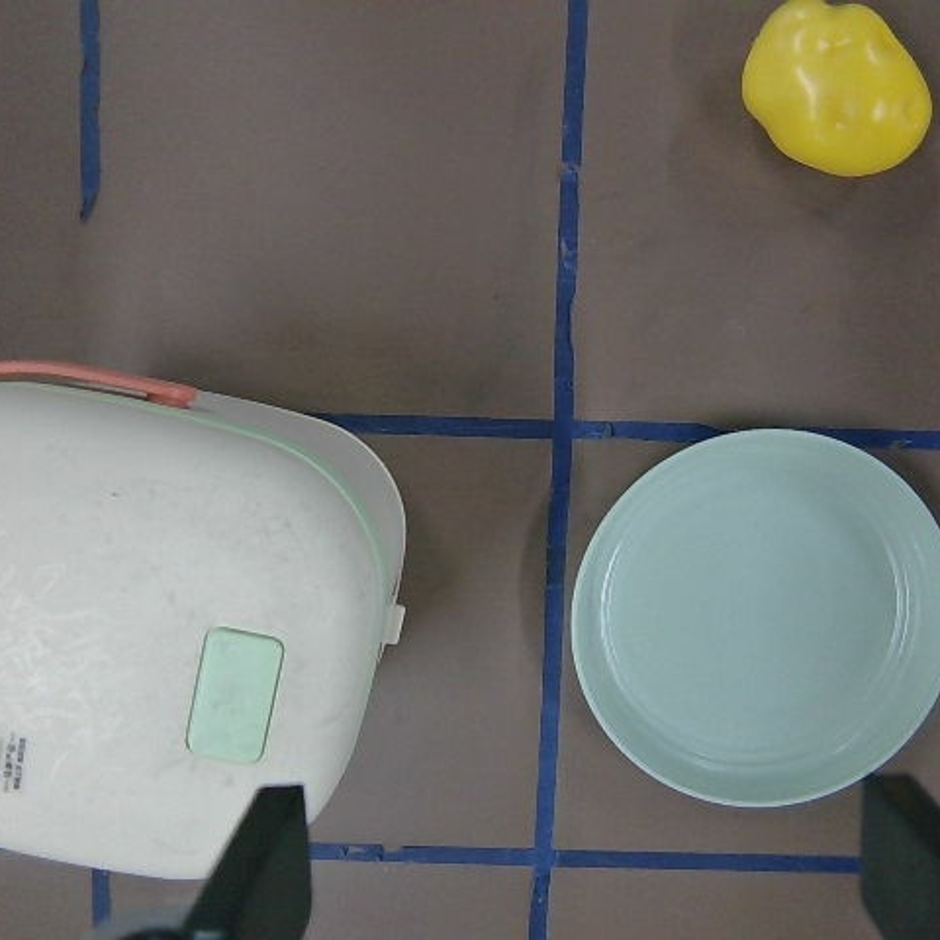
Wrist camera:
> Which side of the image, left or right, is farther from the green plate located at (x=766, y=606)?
left
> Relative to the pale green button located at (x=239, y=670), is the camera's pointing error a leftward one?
no
